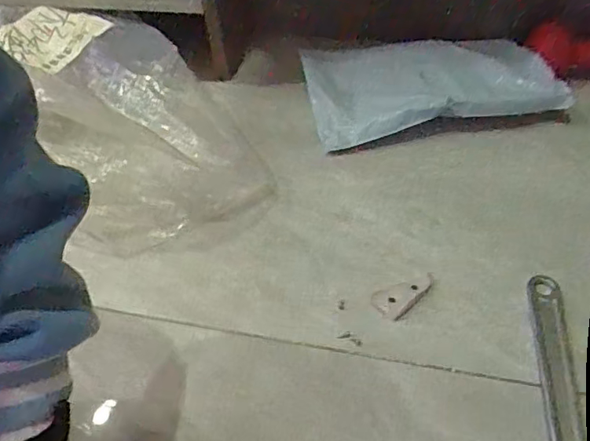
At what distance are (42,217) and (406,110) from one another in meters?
0.455

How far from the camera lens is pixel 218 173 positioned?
59.2 centimetres

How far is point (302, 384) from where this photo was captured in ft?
1.423

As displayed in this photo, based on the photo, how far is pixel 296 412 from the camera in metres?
0.418

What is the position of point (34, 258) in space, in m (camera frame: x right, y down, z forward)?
(-0.122, 0.018, 0.256)

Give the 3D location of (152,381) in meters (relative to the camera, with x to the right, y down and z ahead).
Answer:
(-0.115, 0.131, 0.441)

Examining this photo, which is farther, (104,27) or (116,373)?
(104,27)

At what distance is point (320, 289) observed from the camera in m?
0.491

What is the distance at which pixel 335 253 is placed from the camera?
1.693ft

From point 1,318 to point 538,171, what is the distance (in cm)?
53.8

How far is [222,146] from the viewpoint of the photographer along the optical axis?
1.992 feet

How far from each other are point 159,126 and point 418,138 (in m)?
0.288

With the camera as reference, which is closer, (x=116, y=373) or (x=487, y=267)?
(x=116, y=373)

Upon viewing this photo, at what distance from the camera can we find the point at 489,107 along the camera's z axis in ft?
2.042

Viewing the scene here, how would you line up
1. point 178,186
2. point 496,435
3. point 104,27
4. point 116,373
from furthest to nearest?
point 104,27, point 178,186, point 116,373, point 496,435

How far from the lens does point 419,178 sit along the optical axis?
1.929ft

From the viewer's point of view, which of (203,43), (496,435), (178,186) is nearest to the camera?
(496,435)

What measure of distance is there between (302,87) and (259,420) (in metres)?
0.439

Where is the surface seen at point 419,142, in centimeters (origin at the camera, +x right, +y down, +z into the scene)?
(14.2, -8.9, 62.1)

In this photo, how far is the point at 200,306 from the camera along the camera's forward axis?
0.488 meters

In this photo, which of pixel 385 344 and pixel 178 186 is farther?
pixel 178 186

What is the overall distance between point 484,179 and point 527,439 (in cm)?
28.3

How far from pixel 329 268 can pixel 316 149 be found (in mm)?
175
